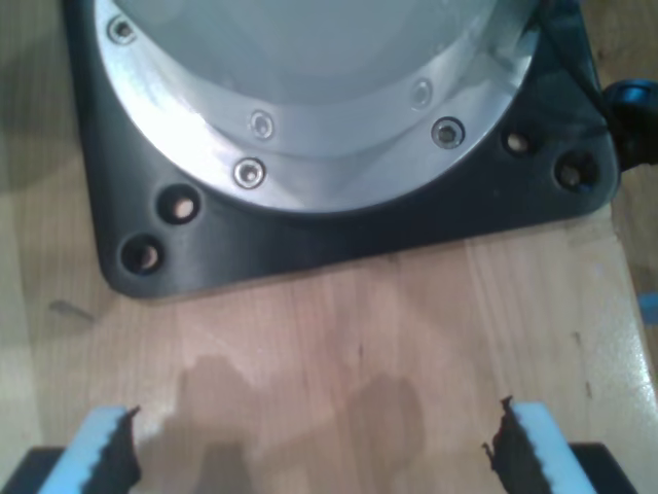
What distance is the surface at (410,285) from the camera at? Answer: 0.177 m
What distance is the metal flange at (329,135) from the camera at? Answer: 0.120 m
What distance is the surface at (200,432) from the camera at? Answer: 0.175 m
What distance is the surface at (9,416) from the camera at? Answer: 0.178 m
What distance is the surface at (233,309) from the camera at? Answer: 0.179 m
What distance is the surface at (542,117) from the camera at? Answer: 0.162 m
